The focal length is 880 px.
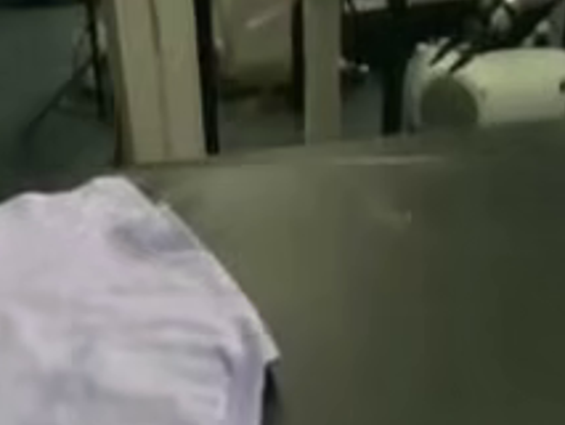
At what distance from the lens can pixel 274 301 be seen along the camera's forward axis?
0.47 metres

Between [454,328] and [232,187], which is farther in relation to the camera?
[232,187]

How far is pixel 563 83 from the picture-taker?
2897 millimetres

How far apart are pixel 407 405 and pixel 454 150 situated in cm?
30.7

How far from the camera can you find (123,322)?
16.99 inches

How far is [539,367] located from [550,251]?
0.384 ft

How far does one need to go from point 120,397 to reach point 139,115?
3.390 ft

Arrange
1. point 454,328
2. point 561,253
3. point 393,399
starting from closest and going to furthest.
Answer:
point 393,399
point 454,328
point 561,253

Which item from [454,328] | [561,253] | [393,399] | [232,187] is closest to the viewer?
[393,399]

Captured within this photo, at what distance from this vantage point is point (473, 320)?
17.65 inches

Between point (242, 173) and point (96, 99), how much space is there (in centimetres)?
322.5

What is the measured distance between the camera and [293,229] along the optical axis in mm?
550

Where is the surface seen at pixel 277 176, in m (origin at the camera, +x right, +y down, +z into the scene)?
(-0.006, -0.024, 0.628)

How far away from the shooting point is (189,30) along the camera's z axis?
4.367 feet

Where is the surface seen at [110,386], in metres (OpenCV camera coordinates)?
(-0.073, 0.074, 0.365)

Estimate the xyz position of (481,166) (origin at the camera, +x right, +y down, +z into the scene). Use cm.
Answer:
(12.6, -2.8, 63.2)

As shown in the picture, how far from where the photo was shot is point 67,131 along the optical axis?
11.299 ft

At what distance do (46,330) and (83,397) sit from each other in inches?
3.12

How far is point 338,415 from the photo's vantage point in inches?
14.86

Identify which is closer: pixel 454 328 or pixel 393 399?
pixel 393 399

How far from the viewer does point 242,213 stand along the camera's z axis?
57.4cm

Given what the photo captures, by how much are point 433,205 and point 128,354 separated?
0.25 meters
